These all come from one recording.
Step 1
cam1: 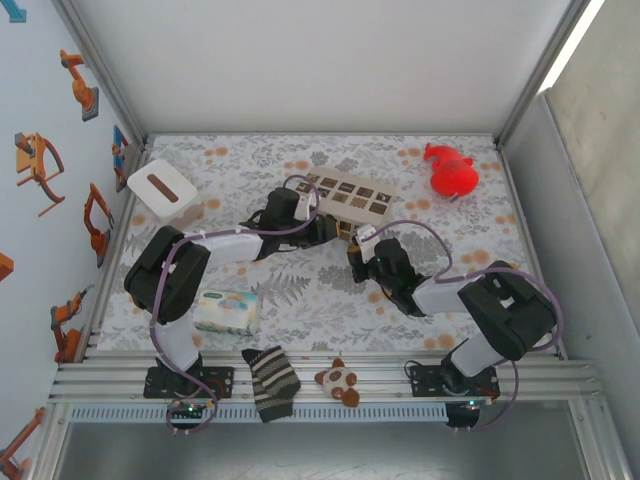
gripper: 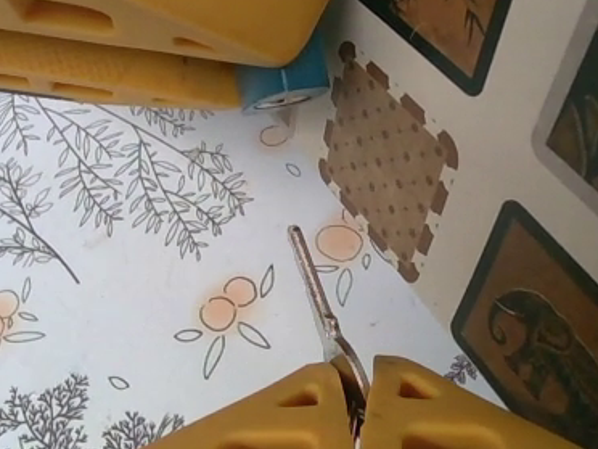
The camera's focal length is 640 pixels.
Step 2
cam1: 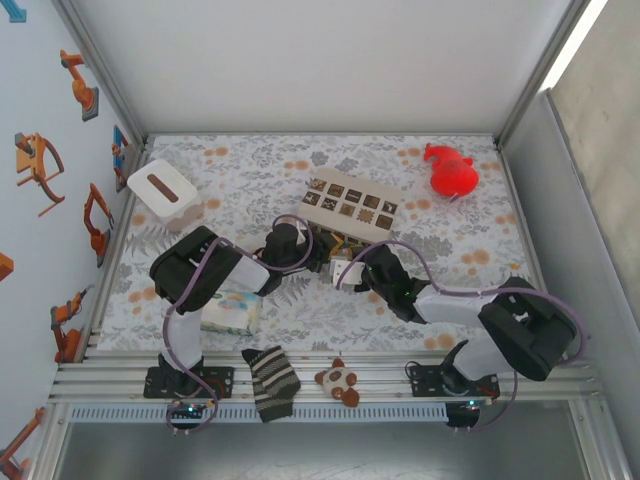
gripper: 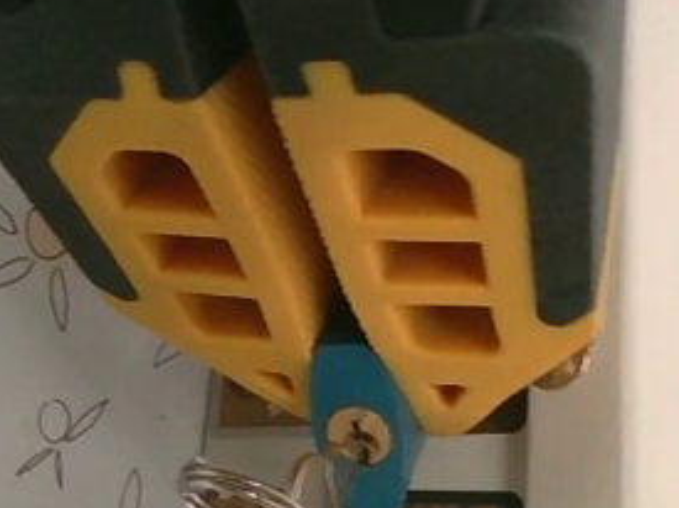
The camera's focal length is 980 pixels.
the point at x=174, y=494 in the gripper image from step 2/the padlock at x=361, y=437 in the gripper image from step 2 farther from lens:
The point at x=174, y=494 in the gripper image from step 2.
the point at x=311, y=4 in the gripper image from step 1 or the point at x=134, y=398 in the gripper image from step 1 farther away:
The point at x=134, y=398 in the gripper image from step 1.
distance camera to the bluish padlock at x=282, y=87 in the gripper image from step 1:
8.5 cm.
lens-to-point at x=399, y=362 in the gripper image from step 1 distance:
9.2 cm.
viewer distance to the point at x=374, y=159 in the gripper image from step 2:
8.7 cm.
